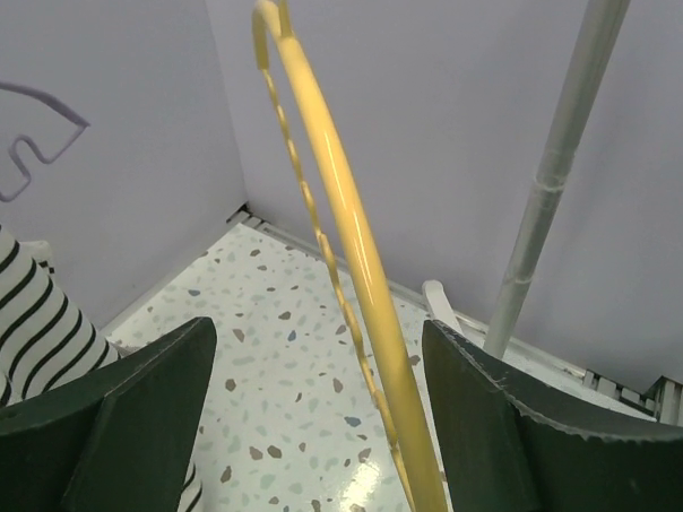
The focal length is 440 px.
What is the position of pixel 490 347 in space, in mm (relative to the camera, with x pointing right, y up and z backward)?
(162, -100, -479)

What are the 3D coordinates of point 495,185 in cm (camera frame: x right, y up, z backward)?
(19.0, 8.6, -54.0)

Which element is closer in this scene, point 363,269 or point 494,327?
point 363,269

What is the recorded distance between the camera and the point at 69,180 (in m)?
0.551

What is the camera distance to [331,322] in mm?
667

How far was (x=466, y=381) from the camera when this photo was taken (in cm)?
9.9

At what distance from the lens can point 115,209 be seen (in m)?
0.626

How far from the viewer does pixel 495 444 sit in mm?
81

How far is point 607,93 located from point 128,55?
1.806ft

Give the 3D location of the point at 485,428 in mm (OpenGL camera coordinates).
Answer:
(28, -34, -86)

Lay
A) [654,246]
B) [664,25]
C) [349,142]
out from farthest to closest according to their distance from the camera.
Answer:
[349,142] > [654,246] > [664,25]

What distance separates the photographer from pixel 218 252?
773 mm

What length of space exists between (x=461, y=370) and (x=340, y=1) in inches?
20.21

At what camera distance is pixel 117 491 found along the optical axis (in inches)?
3.25

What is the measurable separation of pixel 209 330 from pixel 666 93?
0.441 meters

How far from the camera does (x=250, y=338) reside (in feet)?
2.134

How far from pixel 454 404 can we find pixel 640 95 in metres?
0.418

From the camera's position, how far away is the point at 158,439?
10.1cm

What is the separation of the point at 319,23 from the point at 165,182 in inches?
13.16

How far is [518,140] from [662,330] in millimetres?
302

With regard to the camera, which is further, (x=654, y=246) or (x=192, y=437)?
(x=654, y=246)

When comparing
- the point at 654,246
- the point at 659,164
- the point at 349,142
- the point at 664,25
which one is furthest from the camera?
the point at 349,142

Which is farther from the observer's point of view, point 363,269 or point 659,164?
point 659,164
